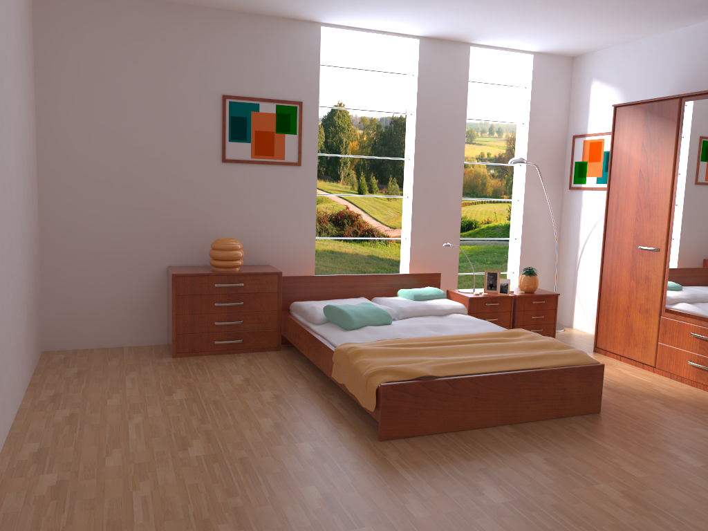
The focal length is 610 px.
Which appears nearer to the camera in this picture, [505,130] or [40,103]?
[40,103]

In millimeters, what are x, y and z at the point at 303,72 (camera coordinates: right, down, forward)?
(-411, -1564, 4962)

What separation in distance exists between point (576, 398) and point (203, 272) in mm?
2689

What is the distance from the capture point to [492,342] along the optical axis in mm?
3869

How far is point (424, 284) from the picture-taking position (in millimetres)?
5326

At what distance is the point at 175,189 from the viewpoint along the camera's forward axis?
472 centimetres

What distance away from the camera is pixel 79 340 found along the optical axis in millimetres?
4605

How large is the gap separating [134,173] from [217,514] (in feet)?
9.81

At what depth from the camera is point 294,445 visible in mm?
3023

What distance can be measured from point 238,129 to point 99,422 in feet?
8.28

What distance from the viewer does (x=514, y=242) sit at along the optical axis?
6.04 meters

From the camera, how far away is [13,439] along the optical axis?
2985 millimetres

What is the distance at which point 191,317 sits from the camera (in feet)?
14.7

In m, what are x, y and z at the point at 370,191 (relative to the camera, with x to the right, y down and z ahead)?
(0.20, -0.90, 7.51)

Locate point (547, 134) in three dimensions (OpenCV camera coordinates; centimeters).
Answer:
(186, -126, 590)

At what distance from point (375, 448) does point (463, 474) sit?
1.52ft

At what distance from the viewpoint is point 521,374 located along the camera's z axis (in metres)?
3.38

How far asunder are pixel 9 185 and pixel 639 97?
474 centimetres

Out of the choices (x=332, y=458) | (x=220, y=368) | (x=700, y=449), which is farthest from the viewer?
(x=220, y=368)

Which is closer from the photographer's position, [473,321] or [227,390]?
[227,390]

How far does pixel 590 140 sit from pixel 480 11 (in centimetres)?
187

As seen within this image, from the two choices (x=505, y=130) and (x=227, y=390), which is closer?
(x=227, y=390)

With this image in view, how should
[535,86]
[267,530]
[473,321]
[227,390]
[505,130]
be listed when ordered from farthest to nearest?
[505,130]
[535,86]
[473,321]
[227,390]
[267,530]
